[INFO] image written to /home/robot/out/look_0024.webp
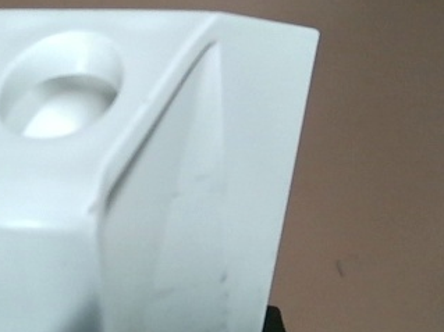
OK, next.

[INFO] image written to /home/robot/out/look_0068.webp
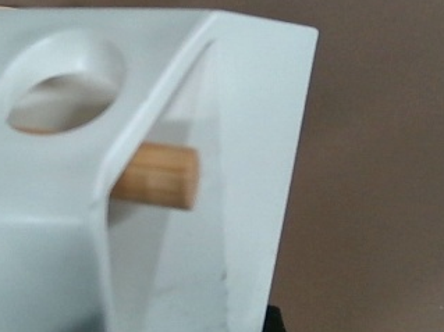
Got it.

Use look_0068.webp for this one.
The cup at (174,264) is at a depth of 11.3 centimeters.
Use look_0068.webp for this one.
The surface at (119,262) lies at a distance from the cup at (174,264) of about 1.5 centimeters.
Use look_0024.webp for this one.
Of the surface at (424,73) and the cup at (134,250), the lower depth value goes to the cup at (134,250).
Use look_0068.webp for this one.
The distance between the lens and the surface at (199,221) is 11.4 centimeters.
